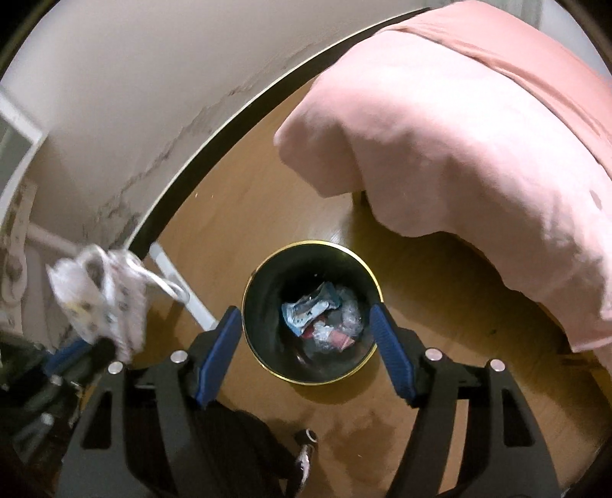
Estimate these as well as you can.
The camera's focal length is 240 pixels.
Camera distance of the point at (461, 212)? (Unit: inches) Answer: 10.4 in
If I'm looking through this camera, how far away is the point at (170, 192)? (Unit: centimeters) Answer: 76.3 cm
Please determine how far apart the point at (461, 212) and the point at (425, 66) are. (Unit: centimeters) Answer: 24.9 cm
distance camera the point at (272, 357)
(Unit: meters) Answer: 0.405 m
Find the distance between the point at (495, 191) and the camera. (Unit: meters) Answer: 0.192 m
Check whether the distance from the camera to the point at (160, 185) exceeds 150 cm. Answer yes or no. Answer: No
